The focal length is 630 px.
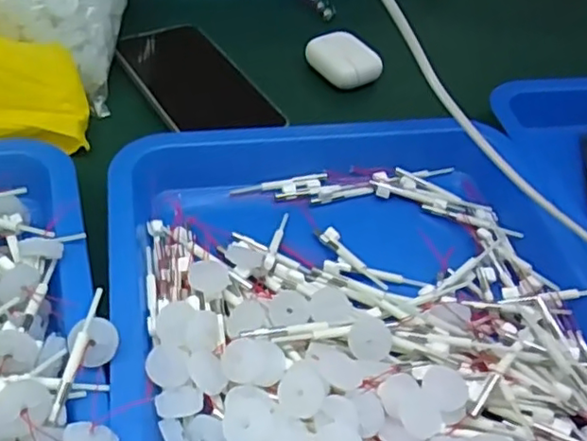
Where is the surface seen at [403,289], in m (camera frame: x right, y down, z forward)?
(0.062, 0.039, 0.355)

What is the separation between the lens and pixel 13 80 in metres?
0.409

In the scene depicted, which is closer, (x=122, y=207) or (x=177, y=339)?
(x=177, y=339)

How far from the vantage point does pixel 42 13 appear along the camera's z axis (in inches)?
16.82

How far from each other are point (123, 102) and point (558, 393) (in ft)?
1.128

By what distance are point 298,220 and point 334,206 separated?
2.6cm

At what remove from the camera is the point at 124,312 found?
0.301 metres

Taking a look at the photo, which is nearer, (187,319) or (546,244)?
(187,319)

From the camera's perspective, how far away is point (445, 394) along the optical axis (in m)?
0.288

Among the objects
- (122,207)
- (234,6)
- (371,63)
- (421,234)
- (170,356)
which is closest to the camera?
(170,356)

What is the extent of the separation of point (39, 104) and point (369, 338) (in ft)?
0.863

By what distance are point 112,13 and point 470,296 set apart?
12.40 inches

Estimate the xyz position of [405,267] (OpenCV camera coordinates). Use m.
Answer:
(0.067, 0.028, 0.373)

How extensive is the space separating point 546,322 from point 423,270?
7.4 cm

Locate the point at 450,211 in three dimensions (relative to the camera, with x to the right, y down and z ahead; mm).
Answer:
(100, -6, 399)

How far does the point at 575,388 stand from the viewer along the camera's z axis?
0.976ft

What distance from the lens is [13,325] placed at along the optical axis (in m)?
0.278

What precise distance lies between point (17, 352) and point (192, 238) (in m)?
0.116

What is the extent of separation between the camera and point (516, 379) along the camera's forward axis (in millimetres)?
308

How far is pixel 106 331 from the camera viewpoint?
0.277 meters

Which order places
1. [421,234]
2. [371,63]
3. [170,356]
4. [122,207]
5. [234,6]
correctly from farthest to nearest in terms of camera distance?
[234,6]
[371,63]
[421,234]
[122,207]
[170,356]

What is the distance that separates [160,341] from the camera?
29.9 cm

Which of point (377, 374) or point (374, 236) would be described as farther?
point (374, 236)
